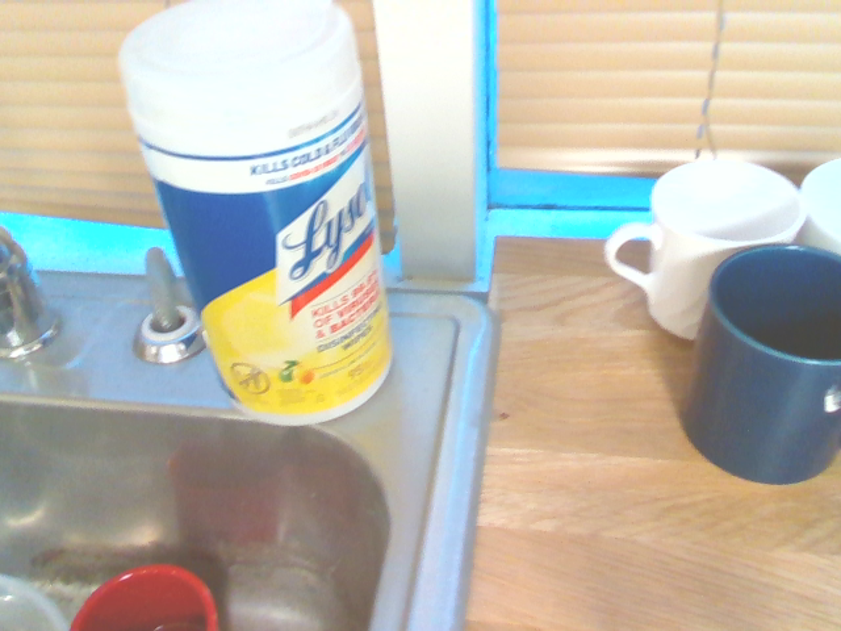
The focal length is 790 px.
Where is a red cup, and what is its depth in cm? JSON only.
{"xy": [150, 597], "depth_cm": 50.1}
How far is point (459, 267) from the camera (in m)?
0.634
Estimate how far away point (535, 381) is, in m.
0.470
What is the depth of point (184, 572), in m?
0.488
